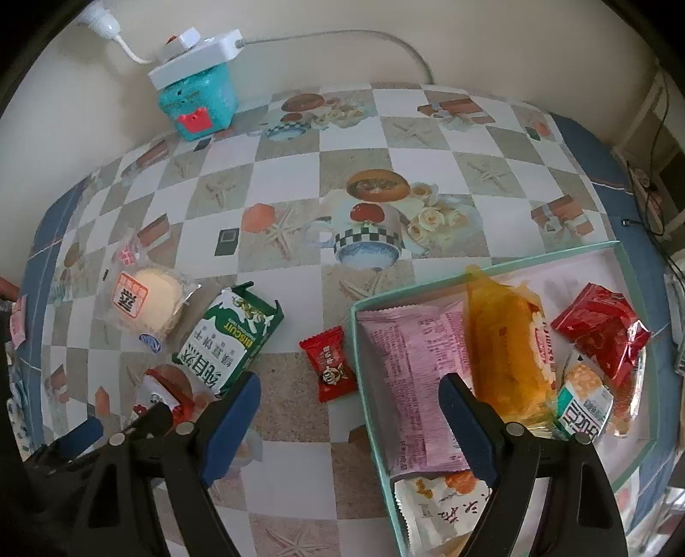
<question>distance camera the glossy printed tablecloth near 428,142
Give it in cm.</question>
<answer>That's 22.6 centimeters.</answer>
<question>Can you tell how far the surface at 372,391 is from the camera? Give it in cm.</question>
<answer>13.8 centimeters or so.</answer>
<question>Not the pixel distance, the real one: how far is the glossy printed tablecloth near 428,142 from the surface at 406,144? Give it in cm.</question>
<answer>Close to 2.6 centimeters.</answer>
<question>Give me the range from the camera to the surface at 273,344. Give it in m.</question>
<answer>Close to 0.174 meters.</answer>
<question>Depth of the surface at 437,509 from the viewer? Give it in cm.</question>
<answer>It's roughly 11.9 centimeters from the lens.</answer>
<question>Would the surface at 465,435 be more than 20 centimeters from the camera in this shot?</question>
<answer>no</answer>
